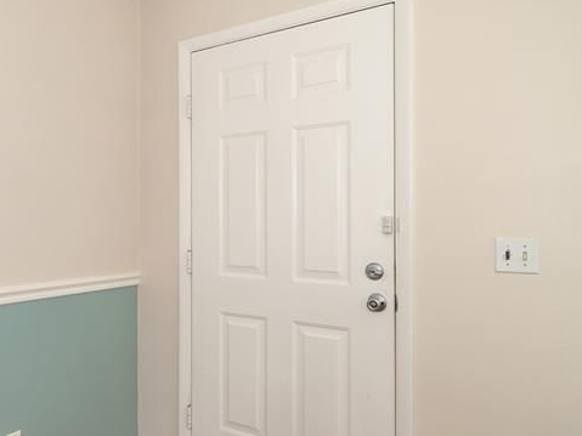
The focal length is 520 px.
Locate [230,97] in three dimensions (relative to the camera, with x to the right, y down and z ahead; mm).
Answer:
(-297, -545, 2368)

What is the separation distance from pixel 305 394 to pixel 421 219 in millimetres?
844

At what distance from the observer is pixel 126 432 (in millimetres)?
2446

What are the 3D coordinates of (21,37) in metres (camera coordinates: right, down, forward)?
(-1.10, -0.74, 1.93)

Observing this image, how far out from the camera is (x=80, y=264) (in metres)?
2.20

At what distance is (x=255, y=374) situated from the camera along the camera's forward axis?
2.31 meters

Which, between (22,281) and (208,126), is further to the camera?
(208,126)

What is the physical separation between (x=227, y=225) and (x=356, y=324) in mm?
703

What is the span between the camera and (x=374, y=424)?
209 cm

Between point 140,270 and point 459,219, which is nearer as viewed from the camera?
point 459,219

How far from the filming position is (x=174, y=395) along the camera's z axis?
2.45 meters

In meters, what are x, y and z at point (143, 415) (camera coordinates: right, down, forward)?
(-0.76, 1.01, 2.52)

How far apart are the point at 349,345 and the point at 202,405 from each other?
30.9 inches

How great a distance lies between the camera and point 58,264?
81.8 inches

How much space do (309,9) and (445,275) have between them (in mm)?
1166

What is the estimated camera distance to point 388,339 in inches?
81.8

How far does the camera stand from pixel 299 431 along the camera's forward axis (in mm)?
2215

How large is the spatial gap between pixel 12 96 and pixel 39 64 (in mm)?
211

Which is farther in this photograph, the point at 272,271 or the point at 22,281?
the point at 272,271

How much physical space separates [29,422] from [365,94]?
1.86 metres

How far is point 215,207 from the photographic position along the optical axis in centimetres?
239
